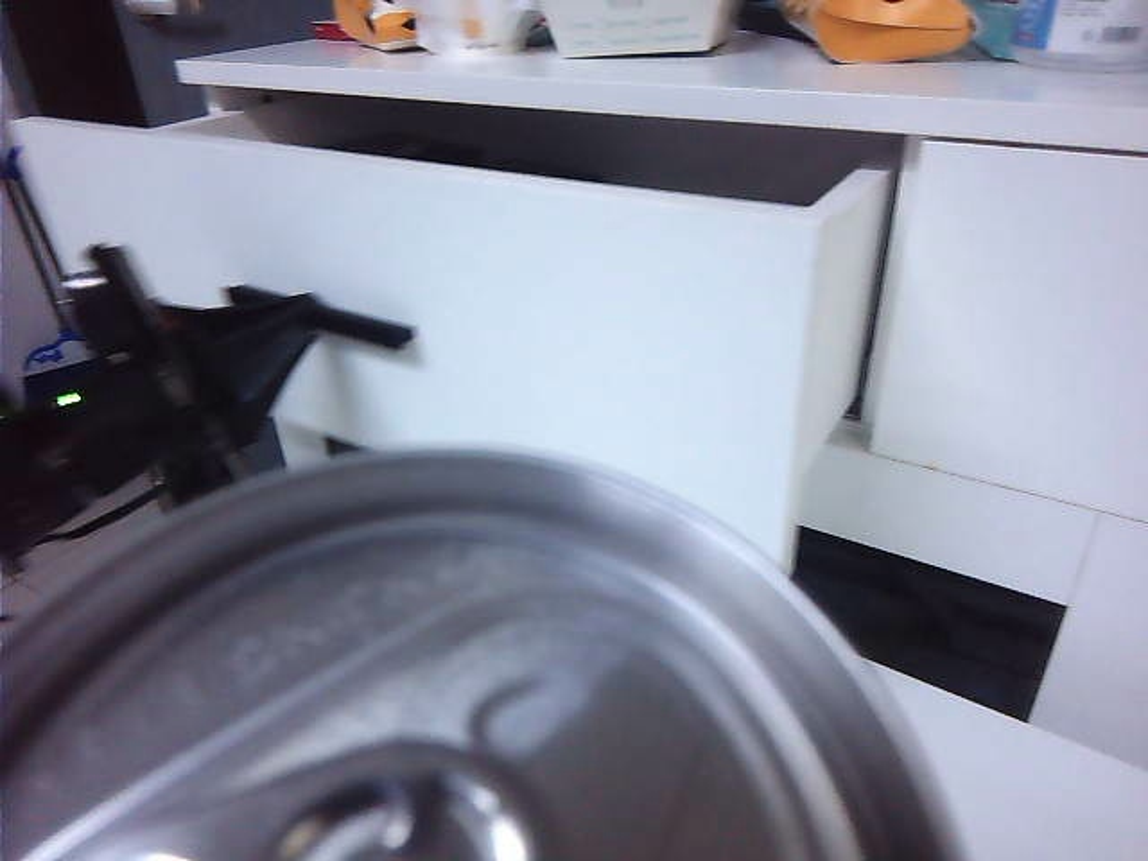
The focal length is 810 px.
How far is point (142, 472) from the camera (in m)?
0.418
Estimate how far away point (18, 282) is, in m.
2.136
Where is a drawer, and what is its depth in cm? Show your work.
Position in the image: (1010, 363)
Edges: (1006, 484), (1030, 150)
Size in pixels = √((1030 − 1006)² + (484 − 150)²) = 335 px
Actual size ≈ 18.6 cm
Depth = focal length × actual size ÷ size in pixels = 810 × 18.6 ÷ 335 = 45.0 cm
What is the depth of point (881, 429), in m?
0.500
